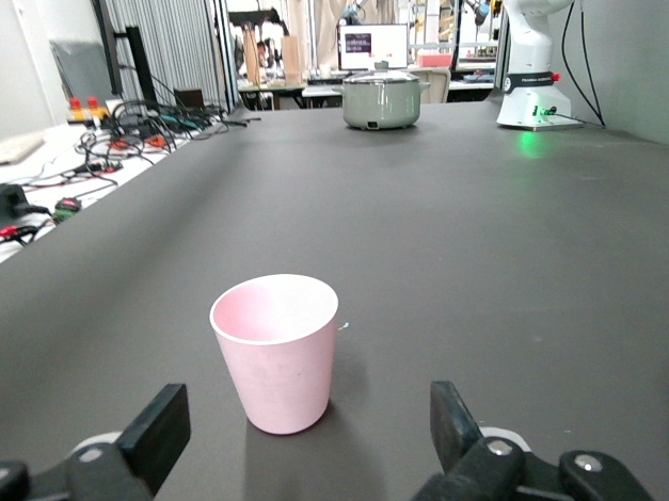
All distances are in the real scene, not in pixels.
the spot at pixel (182, 131) → the spot at pixel (321, 124) length = 462 mm
range the spot at pixel (241, 281) to the spot at pixel (376, 45) = 3193 mm
true distance the spot at pixel (325, 482) to the spot at pixel (114, 245) = 450 mm
the spot at pixel (609, 22) vs the spot at pixel (321, 124) closest = The spot at pixel (609, 22)
